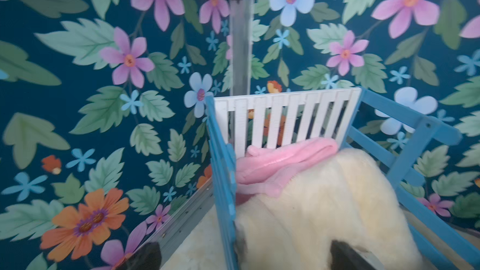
depth reading for the crib at <325, 125> (metres) ... 0.369
the crib at <325, 125> L/R ... right
